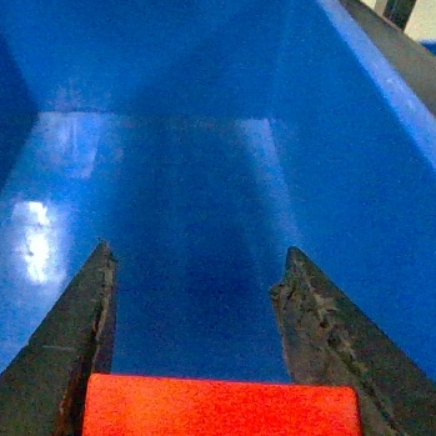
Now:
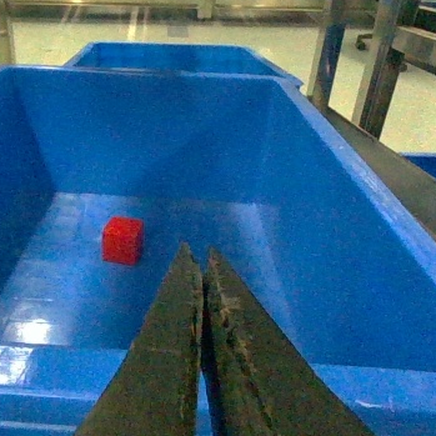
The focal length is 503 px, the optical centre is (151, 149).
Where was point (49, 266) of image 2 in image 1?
[32, 208]
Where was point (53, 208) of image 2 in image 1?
[35, 132]
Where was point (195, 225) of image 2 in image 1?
[198, 149]
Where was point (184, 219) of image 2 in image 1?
[185, 141]
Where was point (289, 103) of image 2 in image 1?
[314, 5]
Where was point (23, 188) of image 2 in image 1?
[0, 109]
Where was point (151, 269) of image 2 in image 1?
[148, 207]
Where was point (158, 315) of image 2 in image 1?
on the gripper
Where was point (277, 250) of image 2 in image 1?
[294, 183]
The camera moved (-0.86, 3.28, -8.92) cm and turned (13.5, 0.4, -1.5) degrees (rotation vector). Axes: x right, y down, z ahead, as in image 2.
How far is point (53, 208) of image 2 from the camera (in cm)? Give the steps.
Match in image 1: (35, 132)
Lens distortion: small
Without the rotation = (35, 132) rotated by (-13.5, -0.4, 1.5) degrees = (28, 249)
Parallax in y = 249 - 208 = 41 px
Pixels from centre = 249 - 149 = 100 px
Depth = (focal length * move down - pixels from centre * move ahead) / parallax = (503 * 3.28 - 100 * (-8.92)) / 41 = (1649.84 - (-892)) / 41 = 2541.84 / 41 = 62.0 cm
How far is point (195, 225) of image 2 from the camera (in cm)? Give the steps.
Match in image 1: (198, 149)
Lens distortion: small
Without the rotation = (198, 149) rotated by (-13.5, -0.4, 1.5) degrees = (194, 271)
Parallax in y = 271 - 225 = 46 px
Pixels from centre = 271 - 149 = 122 px
Depth = (focal length * move down - pixels from centre * move ahead) / parallax = (503 * 3.28 - 122 * (-8.92)) / 46 = (1649.84 - (-1088.24)) / 46 = 2738.08 / 46 = 59.5 cm
